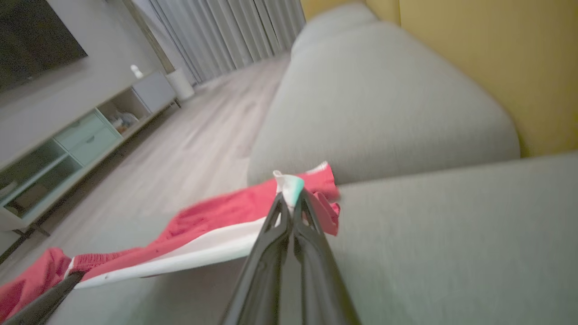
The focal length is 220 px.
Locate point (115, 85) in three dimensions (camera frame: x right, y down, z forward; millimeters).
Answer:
(-1923, -1053, 2393)

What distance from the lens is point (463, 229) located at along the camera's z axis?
22.2 cm

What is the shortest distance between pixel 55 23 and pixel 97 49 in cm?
42.9

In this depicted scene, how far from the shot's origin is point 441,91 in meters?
0.47

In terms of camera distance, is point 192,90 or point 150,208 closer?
point 150,208

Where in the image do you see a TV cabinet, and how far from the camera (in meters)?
(67, 144), 1.648 meters

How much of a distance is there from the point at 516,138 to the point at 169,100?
3.04 m

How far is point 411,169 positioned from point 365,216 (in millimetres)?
204

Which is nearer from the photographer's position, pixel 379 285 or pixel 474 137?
pixel 379 285

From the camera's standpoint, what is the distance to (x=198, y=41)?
3254mm

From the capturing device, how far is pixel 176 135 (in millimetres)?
2067

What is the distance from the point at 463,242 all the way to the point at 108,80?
3.21m

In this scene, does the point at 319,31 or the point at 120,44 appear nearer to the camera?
the point at 319,31

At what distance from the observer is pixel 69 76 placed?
1992 mm

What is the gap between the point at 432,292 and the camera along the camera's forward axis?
0.19 metres

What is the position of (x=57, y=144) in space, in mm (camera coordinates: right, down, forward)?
(-1730, -278, 1588)

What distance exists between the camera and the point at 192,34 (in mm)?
3206

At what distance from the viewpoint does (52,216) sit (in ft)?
5.65
